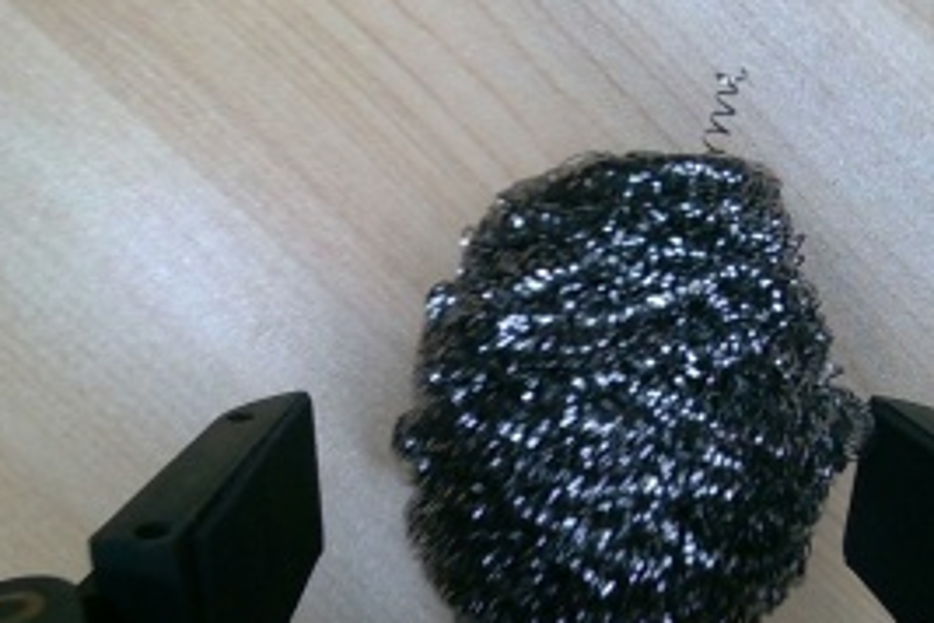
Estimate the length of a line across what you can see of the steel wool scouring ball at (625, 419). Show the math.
Actual span: about 5.2 cm
Opposite edges: (413, 502), (830, 339)
Span in pixels = sqrt((830 - 413)^2 + (502 - 339)^2) = 448 px
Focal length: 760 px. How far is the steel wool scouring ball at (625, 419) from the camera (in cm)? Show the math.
Distance = focal length * actual span / span in pixels = 760 * 5.2 / 448 = 8.8 cm
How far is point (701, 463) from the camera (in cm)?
8.1
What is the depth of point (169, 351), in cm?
13.0
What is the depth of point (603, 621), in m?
0.085
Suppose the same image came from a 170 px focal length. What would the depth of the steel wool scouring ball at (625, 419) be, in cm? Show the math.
Distance = focal length * actual span / span in pixels = 170 * 5.2 / 448 = 2.0 cm
